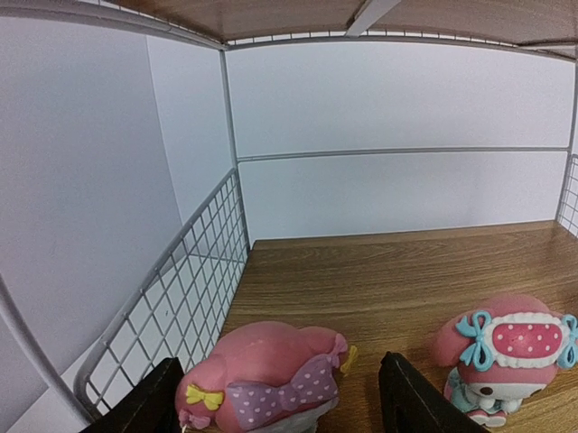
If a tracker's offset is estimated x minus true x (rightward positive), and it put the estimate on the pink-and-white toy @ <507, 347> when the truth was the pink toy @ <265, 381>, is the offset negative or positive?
positive

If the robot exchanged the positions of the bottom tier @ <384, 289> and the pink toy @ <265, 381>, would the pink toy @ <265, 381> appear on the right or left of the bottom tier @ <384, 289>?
right

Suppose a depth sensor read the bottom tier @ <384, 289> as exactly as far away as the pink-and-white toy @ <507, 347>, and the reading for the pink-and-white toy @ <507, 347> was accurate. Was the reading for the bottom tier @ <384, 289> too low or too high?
too low

